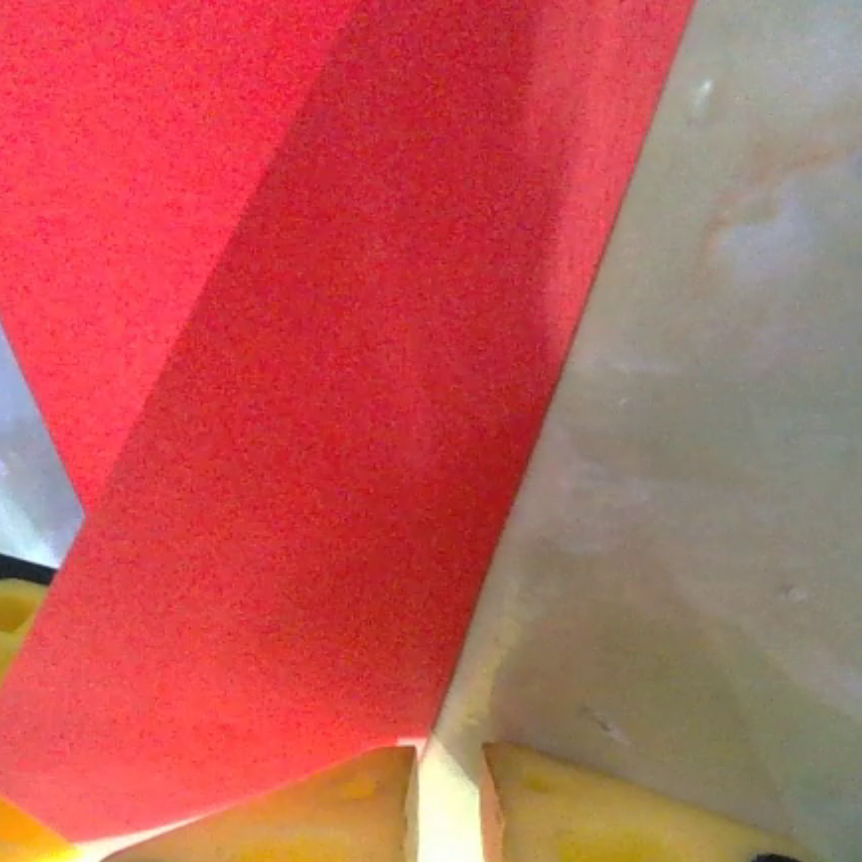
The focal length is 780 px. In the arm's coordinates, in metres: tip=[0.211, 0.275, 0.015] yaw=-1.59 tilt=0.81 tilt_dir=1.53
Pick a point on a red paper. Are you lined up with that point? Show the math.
Red paper: at (257, 614)
Going straight down, the gripper lands at: (475, 762)
Offset right in the image: about -0.016 m
Offset up in the image: about 0.023 m
Image right, in the arm's axes = (cos(yaw), sin(yaw)) = (cos(-1.59), sin(-1.59)) = (-0.019, -1.000)
Image up, in the arm's axes = (-sin(yaw), cos(yaw)) = (1.000, -0.019)
Move = offset right * image right + offset up * image up = -0.016 * (-0.019, -1.000) + 0.023 * (1.000, -0.019) = (0.023, 0.016) m
Goal = tip + move = (0.211, 0.275) + (0.023, 0.016) = (0.234, 0.291) m
Length of the move = sqrt(0.023^2 + 0.016^2) = 0.028 m
Lined up (within 0.02 m)? 0.028 >= 0.02, so no
